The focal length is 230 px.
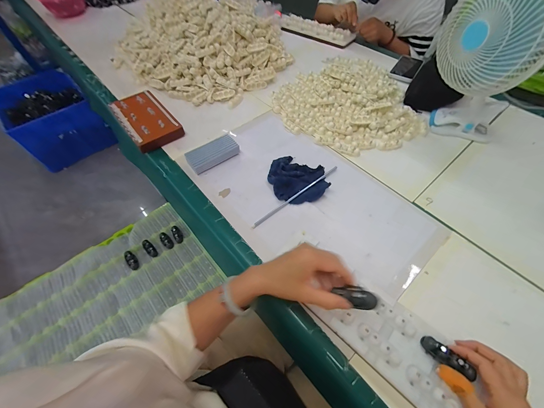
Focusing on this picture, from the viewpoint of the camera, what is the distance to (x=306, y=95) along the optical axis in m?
0.705

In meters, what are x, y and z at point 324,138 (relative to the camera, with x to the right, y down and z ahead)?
(0.135, -0.169, 0.600)

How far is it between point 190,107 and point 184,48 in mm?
220

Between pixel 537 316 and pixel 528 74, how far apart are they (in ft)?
1.390

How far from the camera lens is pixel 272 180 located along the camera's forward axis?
513 millimetres

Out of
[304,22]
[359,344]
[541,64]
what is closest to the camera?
[359,344]

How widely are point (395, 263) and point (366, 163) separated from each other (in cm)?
25.0

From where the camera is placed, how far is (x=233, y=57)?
73.3cm

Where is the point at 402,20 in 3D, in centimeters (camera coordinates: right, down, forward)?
(51.7, -73.0, 92.8)

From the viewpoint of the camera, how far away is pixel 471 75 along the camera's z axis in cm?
48.6

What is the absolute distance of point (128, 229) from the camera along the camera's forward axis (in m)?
0.744

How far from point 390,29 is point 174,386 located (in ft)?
4.138

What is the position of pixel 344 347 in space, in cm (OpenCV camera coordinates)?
(10.6, 21.1, 34.4)

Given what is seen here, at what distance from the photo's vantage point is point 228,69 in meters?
0.734

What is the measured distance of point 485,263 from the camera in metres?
0.418

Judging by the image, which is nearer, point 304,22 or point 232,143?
point 232,143

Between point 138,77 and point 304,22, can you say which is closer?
point 138,77

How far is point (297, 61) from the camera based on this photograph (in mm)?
860

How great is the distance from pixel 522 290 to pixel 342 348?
1.070 ft

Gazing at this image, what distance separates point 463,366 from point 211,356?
1.303ft

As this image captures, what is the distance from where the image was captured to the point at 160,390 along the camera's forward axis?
0.883 feet

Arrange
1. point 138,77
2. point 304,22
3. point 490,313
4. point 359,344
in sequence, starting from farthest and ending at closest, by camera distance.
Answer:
point 304,22 → point 138,77 → point 490,313 → point 359,344

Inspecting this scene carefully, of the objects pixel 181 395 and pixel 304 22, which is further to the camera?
pixel 304 22
